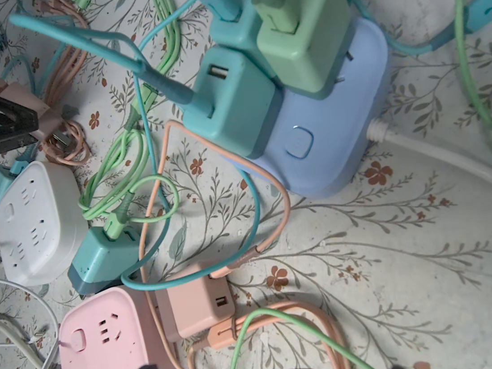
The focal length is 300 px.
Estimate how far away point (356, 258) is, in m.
0.183
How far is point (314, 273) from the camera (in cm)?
19.4
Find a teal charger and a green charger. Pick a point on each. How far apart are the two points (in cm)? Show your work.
Teal charger: at (234, 34), depth ≈ 14.0 cm
Green charger: at (303, 8), depth ≈ 12.6 cm
Gap across the image ≈ 3.1 cm
Depth gap = 14.0 − 12.6 = 1.4 cm
Distance = √(gap across the image² + depth gap²) = √(3.1² + 1.4²) = 3.4 cm
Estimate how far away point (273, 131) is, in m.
0.179
